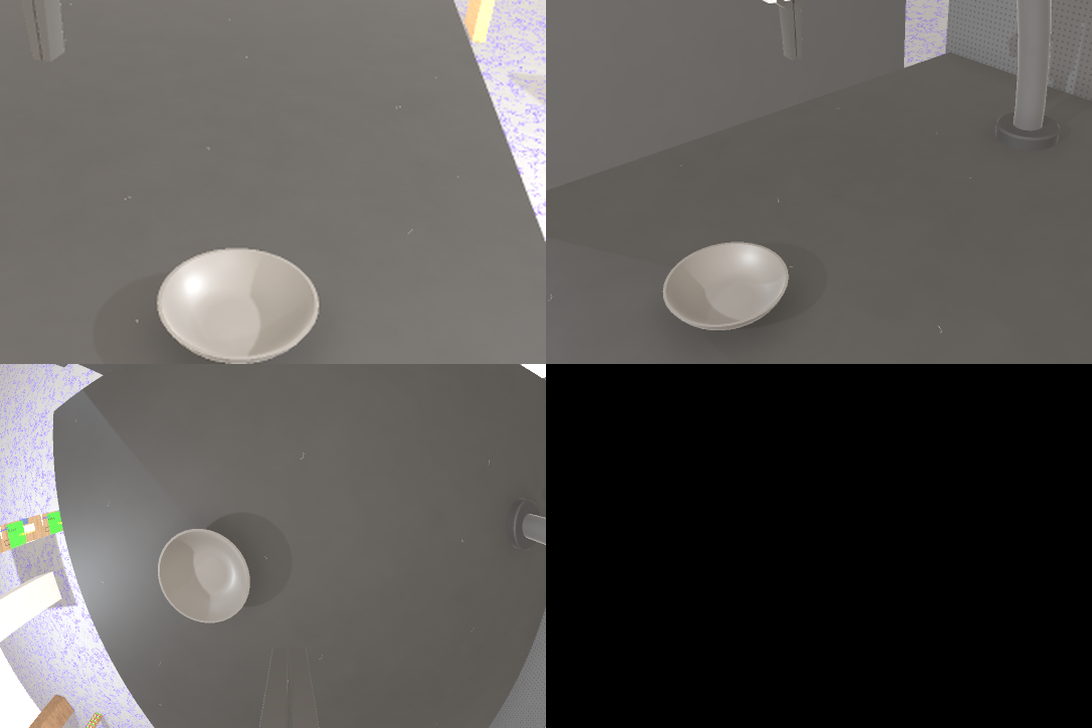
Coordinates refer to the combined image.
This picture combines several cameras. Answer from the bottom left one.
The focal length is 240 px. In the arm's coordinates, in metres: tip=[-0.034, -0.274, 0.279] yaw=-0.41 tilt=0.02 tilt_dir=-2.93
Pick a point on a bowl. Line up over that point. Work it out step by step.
Bowl: pixel (203, 575)
Where the gripper would land: (291, 539)
Error right in the image ≈ -0.119 m
Error up in the image ≈ -0.047 m
Image right, in the arm's axes = (cos(yaw), sin(yaw)) = (cos(-0.41), sin(-0.41)) = (0.917, -0.399)
Image up, in the arm's axes = (-sin(yaw), cos(yaw)) = (0.399, 0.917)
Move = error right * image right + error up * image up = -0.119 * (0.917, -0.399) + (-0.047) * (0.399, 0.917) = (-0.128, 0.004) m
Goal = tip + move = (-0.034, -0.274) + (-0.128, 0.004) = (-0.162, -0.270) m
Distance to move = sqrt((-0.128)^2 + 0.004^2) = 0.128 m
Already lined up (within 0.02 m)? 0.128 >= 0.02, so no
